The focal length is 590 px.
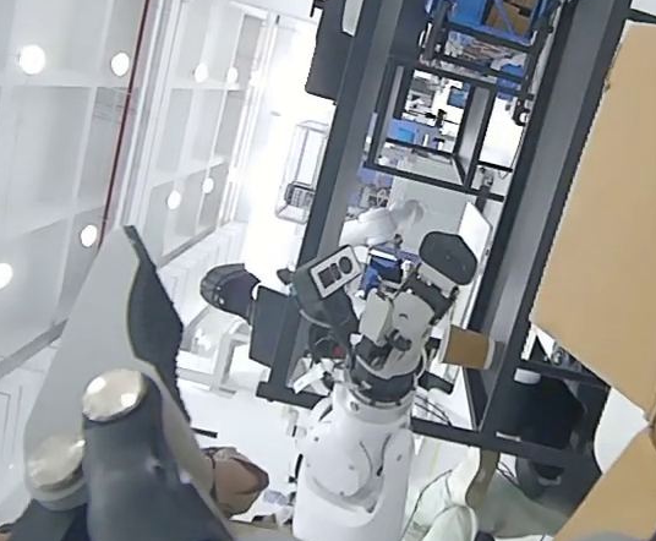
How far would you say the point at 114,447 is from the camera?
3.34 inches

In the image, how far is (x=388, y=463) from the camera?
60.6 cm

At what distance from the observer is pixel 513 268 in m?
1.025

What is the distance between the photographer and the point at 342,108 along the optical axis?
0.842 metres

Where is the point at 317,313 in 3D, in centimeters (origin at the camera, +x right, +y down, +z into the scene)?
(-0.8, 4.6, 59.3)

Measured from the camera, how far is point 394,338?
0.532 m

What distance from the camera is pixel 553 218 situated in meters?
0.853

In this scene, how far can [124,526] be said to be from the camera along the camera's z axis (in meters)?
0.078

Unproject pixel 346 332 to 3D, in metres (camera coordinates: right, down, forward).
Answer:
(0.019, 0.063, 0.590)

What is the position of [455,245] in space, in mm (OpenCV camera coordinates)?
(114, -14, 538)

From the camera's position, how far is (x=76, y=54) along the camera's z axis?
5.216 metres

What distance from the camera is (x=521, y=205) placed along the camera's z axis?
1.093 meters
